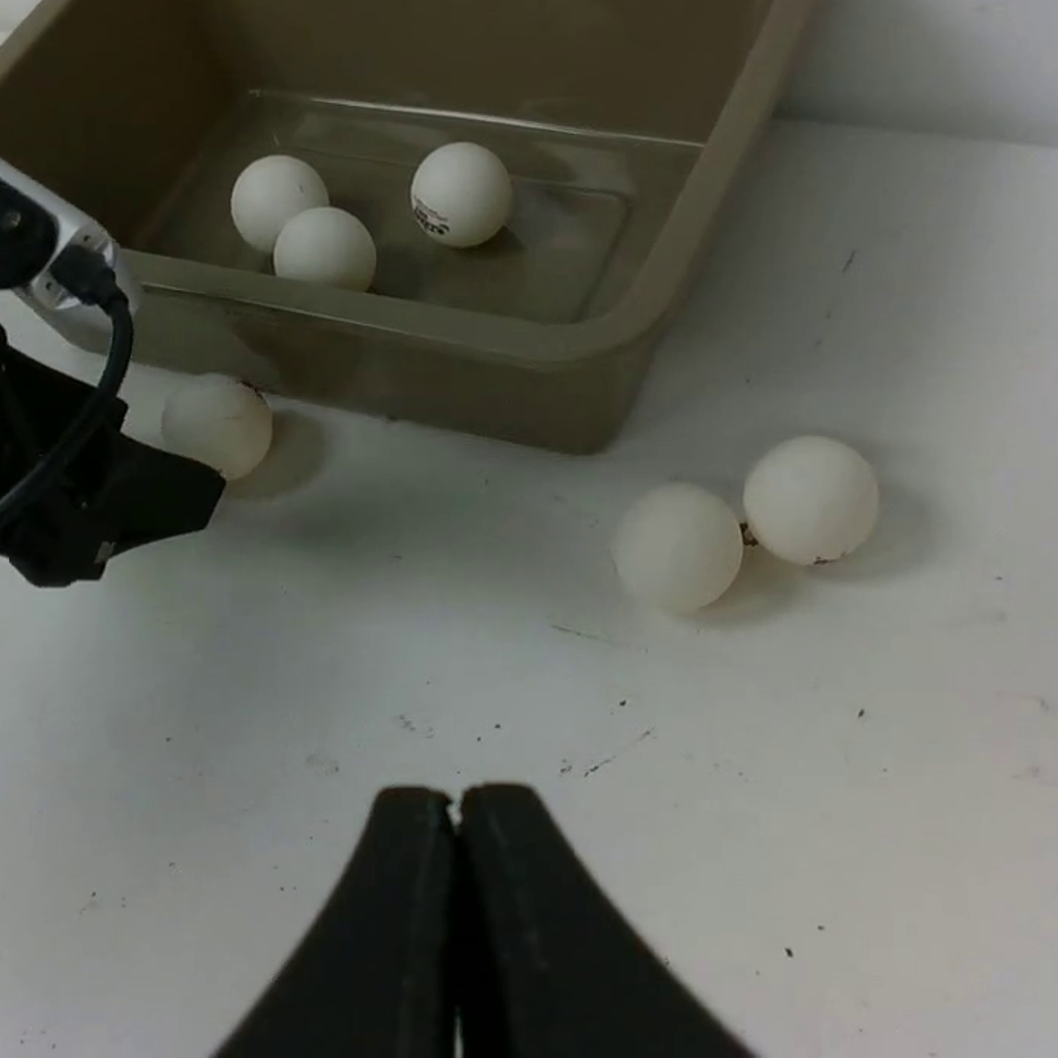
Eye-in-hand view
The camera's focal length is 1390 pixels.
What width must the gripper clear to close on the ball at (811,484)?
4.0 cm.
